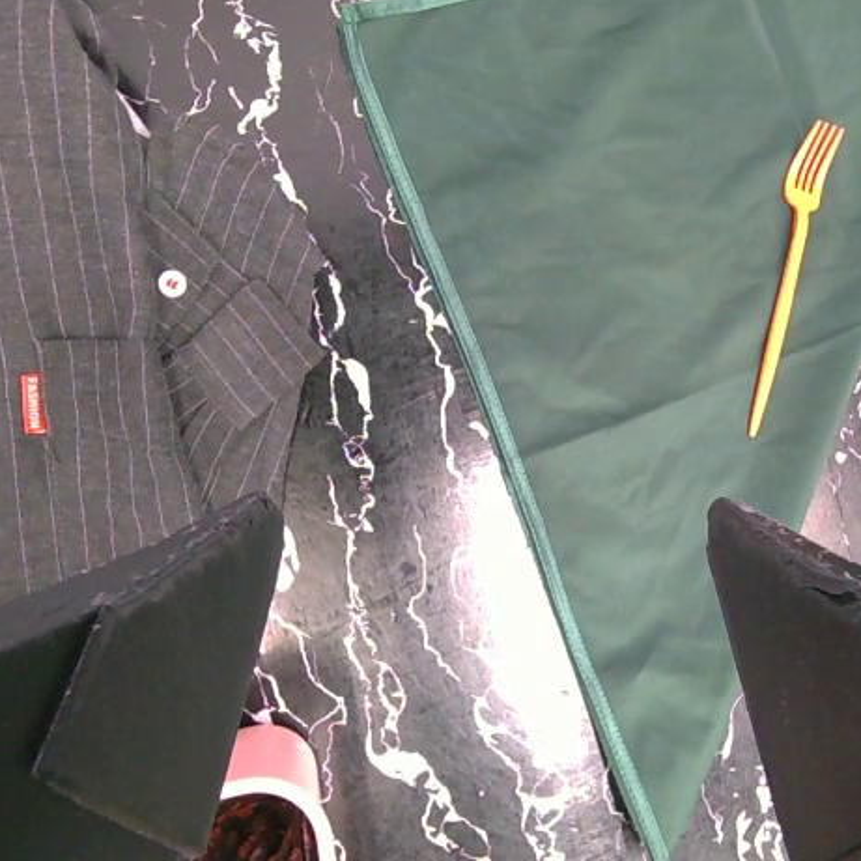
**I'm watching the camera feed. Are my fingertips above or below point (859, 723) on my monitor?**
above

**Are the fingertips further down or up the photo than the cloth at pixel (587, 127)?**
down

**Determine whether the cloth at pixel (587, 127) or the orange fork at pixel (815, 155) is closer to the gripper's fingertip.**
the cloth

